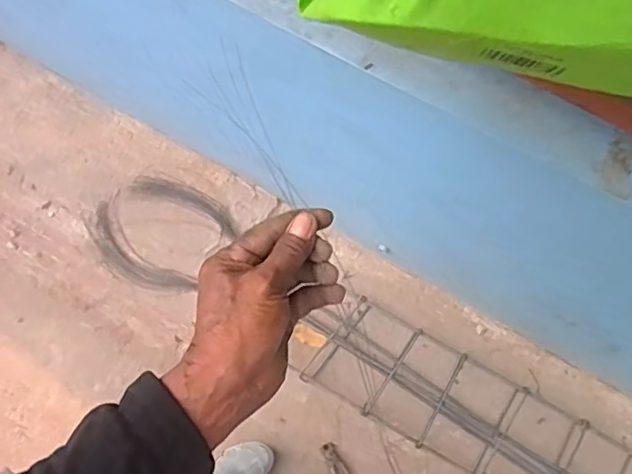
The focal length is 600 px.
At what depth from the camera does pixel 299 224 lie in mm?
424

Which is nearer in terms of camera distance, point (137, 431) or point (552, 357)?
point (137, 431)

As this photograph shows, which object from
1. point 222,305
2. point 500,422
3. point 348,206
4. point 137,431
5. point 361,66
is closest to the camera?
point 137,431

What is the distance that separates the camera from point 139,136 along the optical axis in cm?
155.5

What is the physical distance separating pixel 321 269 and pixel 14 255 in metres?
1.273

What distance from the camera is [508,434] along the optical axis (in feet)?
4.281

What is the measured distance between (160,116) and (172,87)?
0.084 meters

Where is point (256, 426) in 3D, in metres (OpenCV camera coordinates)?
(-0.132, 0.427, 1.339)

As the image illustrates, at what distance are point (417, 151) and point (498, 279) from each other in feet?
1.179

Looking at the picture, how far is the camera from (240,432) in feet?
4.398

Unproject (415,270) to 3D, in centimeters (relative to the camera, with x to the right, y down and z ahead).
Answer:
(24.2, 8.2, 144.0)

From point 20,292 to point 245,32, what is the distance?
0.805m

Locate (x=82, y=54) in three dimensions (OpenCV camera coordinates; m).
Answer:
(-0.555, -0.433, 1.493)

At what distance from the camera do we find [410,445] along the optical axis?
4.316ft

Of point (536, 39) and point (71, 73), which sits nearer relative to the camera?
point (536, 39)

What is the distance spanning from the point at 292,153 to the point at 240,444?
0.700 meters

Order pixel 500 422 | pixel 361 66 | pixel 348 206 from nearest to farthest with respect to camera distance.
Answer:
pixel 361 66 → pixel 500 422 → pixel 348 206

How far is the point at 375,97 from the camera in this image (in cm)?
141.0

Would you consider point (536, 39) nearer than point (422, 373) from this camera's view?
Yes

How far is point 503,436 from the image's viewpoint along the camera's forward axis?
1265 millimetres

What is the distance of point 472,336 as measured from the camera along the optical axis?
1367 mm

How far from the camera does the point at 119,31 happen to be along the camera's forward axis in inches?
57.04

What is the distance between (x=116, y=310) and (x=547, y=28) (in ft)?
4.153
